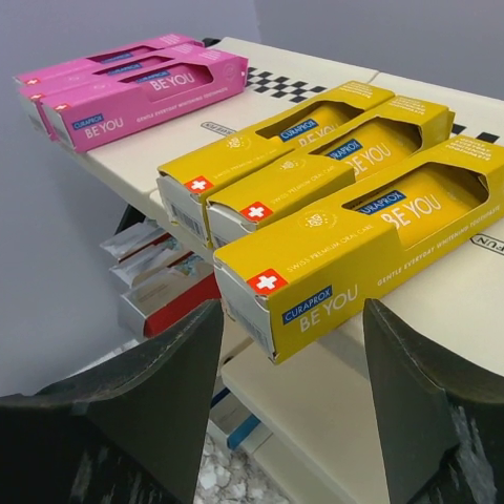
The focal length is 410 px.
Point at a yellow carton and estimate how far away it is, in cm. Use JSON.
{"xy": [297, 277], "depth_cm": 13.9}
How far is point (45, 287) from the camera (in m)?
0.612
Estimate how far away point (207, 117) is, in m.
0.342
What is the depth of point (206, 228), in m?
0.194
